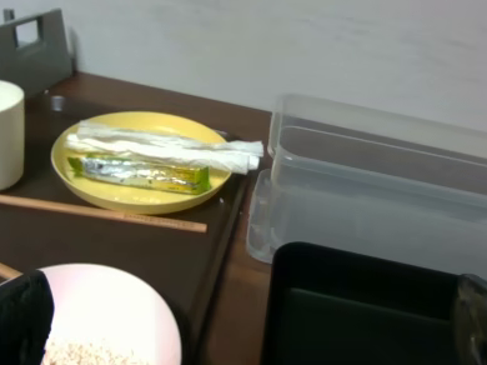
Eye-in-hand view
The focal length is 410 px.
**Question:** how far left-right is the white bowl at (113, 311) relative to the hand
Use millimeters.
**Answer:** Close to 87 mm left.

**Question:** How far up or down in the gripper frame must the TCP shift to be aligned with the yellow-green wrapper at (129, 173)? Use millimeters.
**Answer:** Move the gripper 97 mm down.

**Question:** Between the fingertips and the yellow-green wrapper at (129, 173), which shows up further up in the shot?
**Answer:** In the shot, the yellow-green wrapper at (129, 173) appears further up.

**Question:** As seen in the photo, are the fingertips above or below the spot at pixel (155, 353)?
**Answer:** In the photo, the fingertips are above the spot at pixel (155, 353).

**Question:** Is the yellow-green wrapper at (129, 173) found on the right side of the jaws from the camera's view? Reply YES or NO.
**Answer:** NO

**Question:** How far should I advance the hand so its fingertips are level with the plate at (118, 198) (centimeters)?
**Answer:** 25.6 cm or so.

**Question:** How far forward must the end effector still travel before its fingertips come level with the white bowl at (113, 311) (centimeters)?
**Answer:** 12.5 cm in the pointing direction.

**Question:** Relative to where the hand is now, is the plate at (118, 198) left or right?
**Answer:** Left, as far as I can tell.

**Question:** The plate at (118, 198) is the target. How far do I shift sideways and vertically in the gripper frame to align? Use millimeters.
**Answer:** Go 121 mm left and 117 mm down.

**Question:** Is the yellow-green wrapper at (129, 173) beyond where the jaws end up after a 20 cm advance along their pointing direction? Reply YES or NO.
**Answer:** YES

